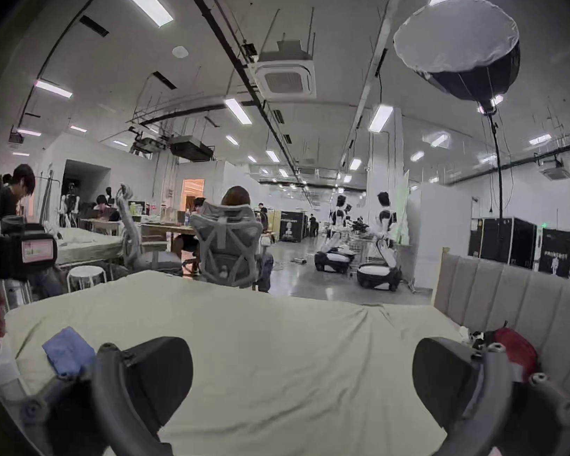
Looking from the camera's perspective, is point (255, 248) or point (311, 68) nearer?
point (255, 248)

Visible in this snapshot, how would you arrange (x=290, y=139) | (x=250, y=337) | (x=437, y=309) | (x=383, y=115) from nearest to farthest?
(x=250, y=337)
(x=437, y=309)
(x=383, y=115)
(x=290, y=139)

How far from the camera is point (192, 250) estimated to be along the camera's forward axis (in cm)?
276.6

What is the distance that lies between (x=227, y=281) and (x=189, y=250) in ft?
5.407

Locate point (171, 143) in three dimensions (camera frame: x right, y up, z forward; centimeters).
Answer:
(-391.7, 290.9, 578.0)

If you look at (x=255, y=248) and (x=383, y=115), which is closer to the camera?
(x=255, y=248)

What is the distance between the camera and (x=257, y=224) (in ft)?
4.298

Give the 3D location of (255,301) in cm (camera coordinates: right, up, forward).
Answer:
(-16.1, -38.1, 98.9)

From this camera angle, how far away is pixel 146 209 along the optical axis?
2.741 meters

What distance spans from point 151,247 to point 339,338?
5.181 feet

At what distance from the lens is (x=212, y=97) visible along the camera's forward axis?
495.4 cm

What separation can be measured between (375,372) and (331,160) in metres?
8.336

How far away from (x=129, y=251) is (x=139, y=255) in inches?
4.06

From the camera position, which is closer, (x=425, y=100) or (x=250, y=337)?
(x=250, y=337)

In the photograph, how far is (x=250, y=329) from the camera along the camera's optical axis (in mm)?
701

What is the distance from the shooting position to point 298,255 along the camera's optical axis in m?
5.229

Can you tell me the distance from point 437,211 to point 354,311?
2656mm

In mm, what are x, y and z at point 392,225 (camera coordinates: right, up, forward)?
(1702, 63, 2850)

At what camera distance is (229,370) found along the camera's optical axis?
45.0 centimetres

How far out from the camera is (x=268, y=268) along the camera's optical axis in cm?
203.6

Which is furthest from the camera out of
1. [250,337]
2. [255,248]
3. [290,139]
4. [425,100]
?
[290,139]

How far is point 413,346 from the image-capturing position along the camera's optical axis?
55.4 centimetres

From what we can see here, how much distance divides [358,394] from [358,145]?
7524mm
